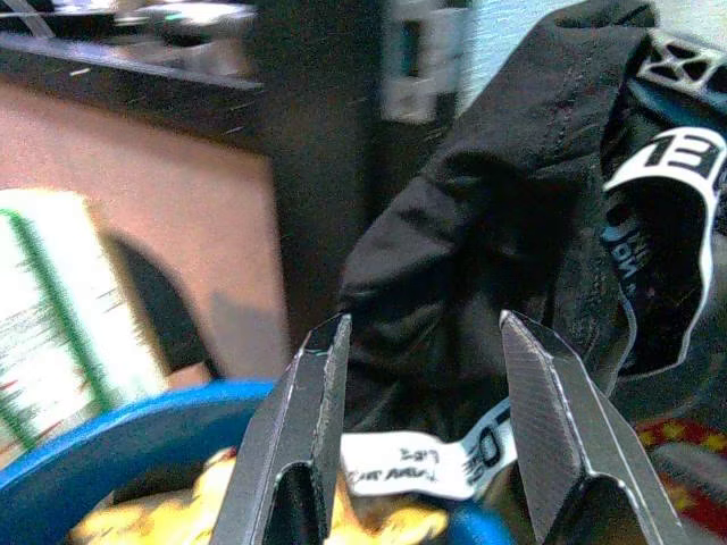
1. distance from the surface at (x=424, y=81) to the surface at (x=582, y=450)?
That's roughly 21.0 cm.
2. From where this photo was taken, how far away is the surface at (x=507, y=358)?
10.8 cm, roughly.
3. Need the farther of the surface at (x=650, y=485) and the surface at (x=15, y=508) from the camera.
Farther: the surface at (x=15, y=508)
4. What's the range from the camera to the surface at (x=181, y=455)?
About 33.1 cm.
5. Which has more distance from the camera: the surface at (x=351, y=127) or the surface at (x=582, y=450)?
Looks like the surface at (x=351, y=127).
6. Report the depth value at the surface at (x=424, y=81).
Estimated at 23.8 cm.
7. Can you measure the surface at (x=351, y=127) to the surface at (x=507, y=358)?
Looks like 19.7 cm.
